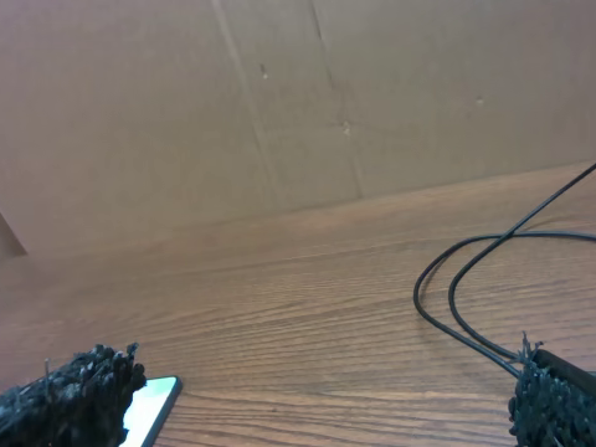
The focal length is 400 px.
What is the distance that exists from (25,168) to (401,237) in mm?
771

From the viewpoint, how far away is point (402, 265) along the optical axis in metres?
0.445

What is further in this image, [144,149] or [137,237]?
[137,237]

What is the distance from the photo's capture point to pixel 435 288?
39.2 centimetres

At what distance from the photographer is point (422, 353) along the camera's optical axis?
32.7 centimetres

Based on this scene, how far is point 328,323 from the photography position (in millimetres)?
401

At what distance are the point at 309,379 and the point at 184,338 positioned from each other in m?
0.180

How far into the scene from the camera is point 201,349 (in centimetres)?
43.2

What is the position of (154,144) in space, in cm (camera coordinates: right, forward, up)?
(-24.9, 72.3, 13.8)

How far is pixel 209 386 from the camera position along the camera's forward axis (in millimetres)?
378

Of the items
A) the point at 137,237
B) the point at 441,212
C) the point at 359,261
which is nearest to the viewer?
the point at 359,261

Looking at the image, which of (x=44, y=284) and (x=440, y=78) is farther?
(x=44, y=284)

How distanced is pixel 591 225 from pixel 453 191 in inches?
7.55

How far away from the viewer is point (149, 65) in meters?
0.656

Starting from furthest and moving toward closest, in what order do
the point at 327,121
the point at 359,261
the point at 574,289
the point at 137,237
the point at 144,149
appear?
the point at 137,237, the point at 144,149, the point at 327,121, the point at 359,261, the point at 574,289

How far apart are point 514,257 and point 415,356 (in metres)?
0.158

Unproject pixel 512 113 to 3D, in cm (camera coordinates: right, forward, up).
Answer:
(28.7, 51.6, 14.7)

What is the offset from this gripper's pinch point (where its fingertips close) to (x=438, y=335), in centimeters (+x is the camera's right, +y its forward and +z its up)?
(11.4, 24.2, -6.2)

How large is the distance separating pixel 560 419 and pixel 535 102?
0.535 m

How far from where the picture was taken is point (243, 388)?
1.192ft

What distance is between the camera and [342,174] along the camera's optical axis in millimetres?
638

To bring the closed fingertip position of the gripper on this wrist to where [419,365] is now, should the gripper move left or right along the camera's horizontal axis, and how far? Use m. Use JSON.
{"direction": "right", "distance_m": 0.091}

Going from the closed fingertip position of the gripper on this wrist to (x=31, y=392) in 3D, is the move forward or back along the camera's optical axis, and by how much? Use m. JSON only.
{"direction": "back", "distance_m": 0.025}

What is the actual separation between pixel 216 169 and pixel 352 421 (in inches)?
20.05

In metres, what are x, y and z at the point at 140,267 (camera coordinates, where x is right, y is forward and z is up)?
(-0.258, 0.688, -0.073)

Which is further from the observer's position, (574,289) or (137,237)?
(137,237)

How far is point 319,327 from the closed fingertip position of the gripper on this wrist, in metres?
0.313
